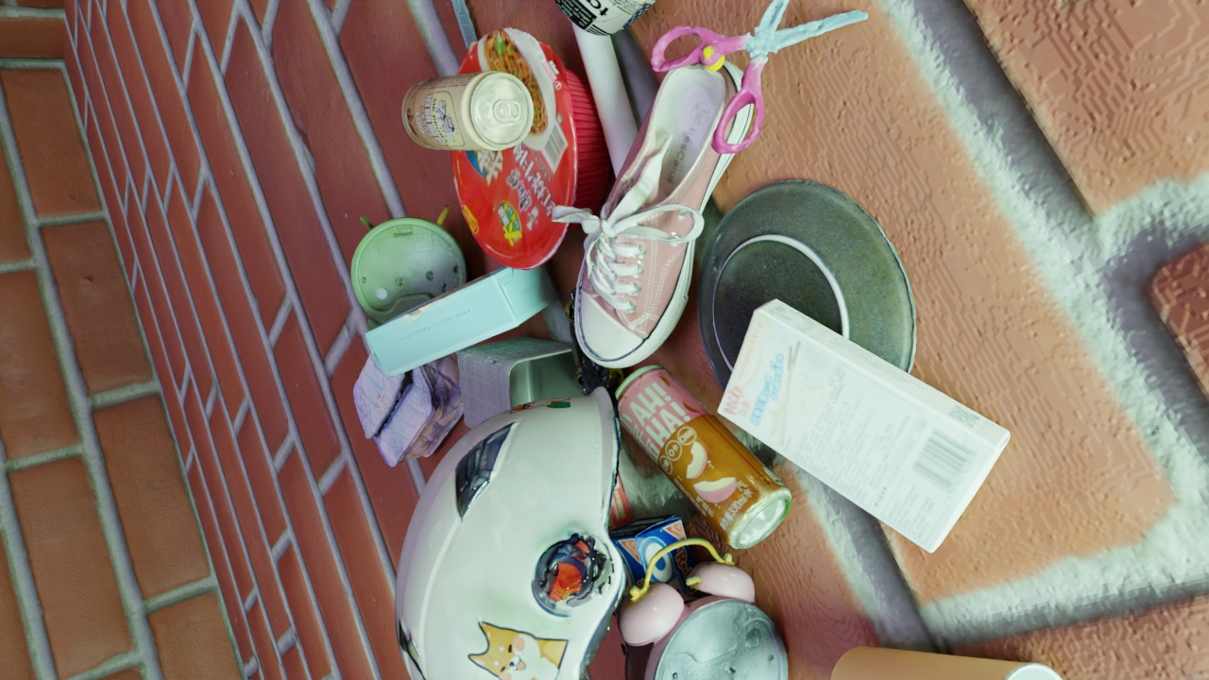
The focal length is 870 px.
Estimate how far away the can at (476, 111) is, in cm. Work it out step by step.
Opposite edges: (401, 111), (534, 111)
Actual span ≈ 10.5 cm
Span in the image = 534 − 401 = 133 px
Distance from the camera = focal length × actual span ÷ span in the image = 870 × 10.5 ÷ 133 = 68.7 cm
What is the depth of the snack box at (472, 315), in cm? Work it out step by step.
Opposite edges: (373, 357), (550, 280)
Actual span ≈ 17.9 cm
Span in the image = √((550 − 373)² + (357 − 280)²) = 193 px
Distance from the camera = focal length × actual span ÷ span in the image = 870 × 17.9 ÷ 193 = 80.7 cm
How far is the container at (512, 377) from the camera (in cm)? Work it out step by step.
Opposite edges: (460, 391), (574, 356)
Actual span ≈ 10.9 cm
Span in the image = √((574 − 460)² + (391 − 356)²) = 119 px
Distance from the camera = focal length × actual span ÷ span in the image = 870 × 10.9 ÷ 119 = 79.7 cm
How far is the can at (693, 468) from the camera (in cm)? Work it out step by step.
Opposite edges: (621, 382), (772, 533)
Actual span ≈ 15.7 cm
Span in the image = √((772 − 621)² + (533 − 382)²) = 214 px
Distance from the camera = focal length × actual span ÷ span in the image = 870 × 15.7 ÷ 214 = 63.8 cm
